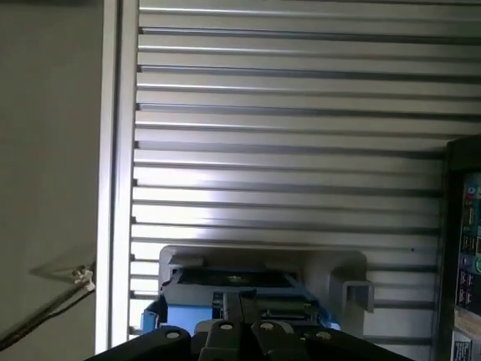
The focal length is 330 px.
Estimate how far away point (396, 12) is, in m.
0.34
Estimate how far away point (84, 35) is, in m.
1.12
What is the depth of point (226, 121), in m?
0.35
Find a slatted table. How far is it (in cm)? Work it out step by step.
Position in the image: (280, 201)
Edge pixels: (133, 174), (441, 181)
Size in pixels = √((441 - 133)² + (181 - 174)²) = 308 px
True size ≈ 32.6 cm
Distance = focal length × true size / size in pixels = 330 × 32.6 / 308 = 34.9 cm
